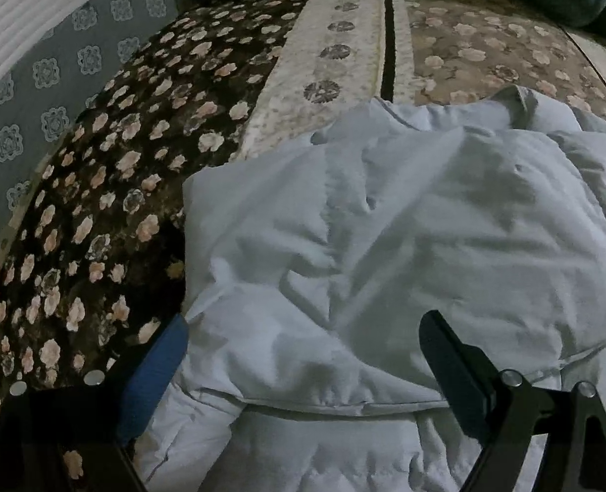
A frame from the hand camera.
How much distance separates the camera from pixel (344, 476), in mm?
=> 146 mm
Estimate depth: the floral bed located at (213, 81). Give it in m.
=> 0.471 m
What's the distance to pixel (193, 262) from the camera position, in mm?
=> 228 mm
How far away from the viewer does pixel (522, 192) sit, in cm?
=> 15.8 cm
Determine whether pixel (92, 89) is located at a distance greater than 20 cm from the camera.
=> yes
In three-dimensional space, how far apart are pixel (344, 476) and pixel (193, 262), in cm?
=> 18.7 cm
